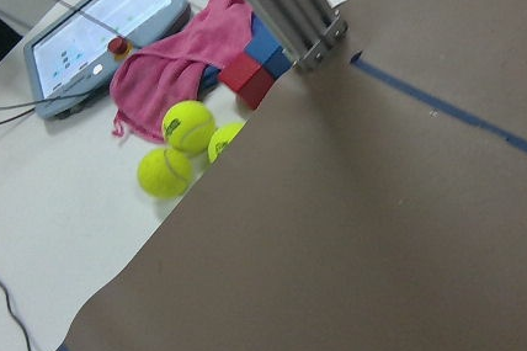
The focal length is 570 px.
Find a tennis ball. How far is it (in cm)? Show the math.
Position in the image: (189, 122)
Edges: (176, 149), (199, 102)
Apparent size = sqrt((199 - 176)**2 + (149 - 102)**2) = 52 px
Real size ~ 6.6 cm
Distance = focal length * real size / apparent size = 570 * 6.6 / 52 = 72.3 cm
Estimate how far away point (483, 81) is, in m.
0.51
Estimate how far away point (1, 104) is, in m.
1.01
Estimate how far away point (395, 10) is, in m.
0.60
